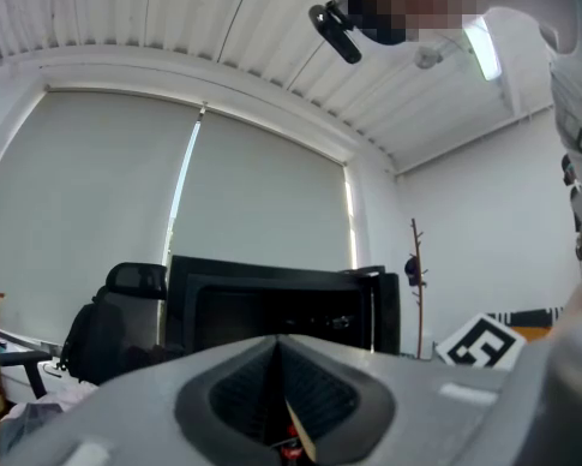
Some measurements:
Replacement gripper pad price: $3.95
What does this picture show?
It shows a low, wide-angle view of a white room with tall covered windows, a black chair and a dark box-like object beyond a grey surface.
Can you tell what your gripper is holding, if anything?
Nothing clearly visible
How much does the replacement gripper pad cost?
$3.95
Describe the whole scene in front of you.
You are looking up into a bright room with a white ribbed ceiling and large pale blinds over the windows. A black chair is on the left, a dark open box-like object is in the middle, and a thin wooden stand with hooks and a black-and-white patterned marker are on the right. A grey surface with a dark angular part fills the foreground.
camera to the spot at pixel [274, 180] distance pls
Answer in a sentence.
The spot at pixel [274, 180] sits about 1.54 metres away.
